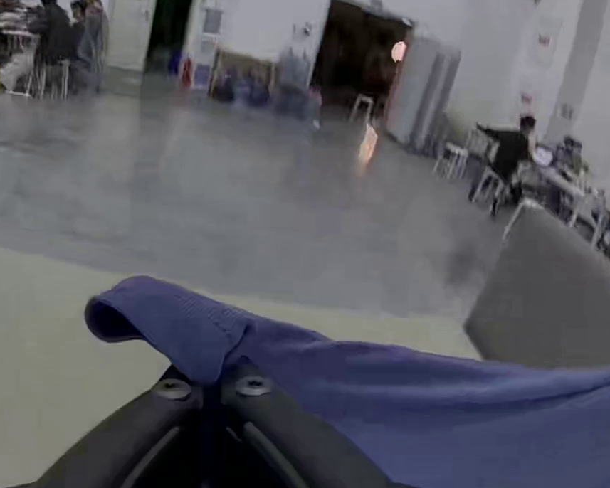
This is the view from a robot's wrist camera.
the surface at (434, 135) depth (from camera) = 630.2 cm
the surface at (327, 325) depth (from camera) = 121.5 cm
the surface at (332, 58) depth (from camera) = 645.9 cm
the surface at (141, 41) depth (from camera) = 543.1 cm
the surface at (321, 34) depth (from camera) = 588.5 cm
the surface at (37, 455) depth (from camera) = 56.8 cm
